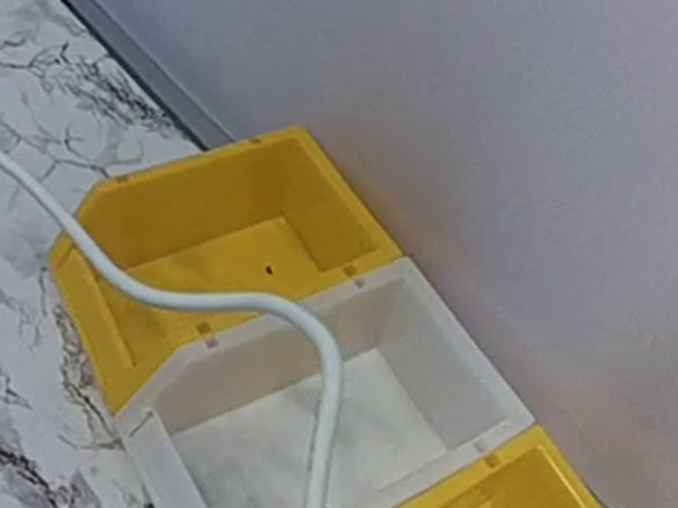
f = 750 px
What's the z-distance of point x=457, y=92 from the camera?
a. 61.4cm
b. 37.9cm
b
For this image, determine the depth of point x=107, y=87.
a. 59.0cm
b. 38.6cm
a
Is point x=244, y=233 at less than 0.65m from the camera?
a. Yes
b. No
a
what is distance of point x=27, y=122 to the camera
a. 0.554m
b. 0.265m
a
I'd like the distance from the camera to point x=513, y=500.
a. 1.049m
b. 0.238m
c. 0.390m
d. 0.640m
c
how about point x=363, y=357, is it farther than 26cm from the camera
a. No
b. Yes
b
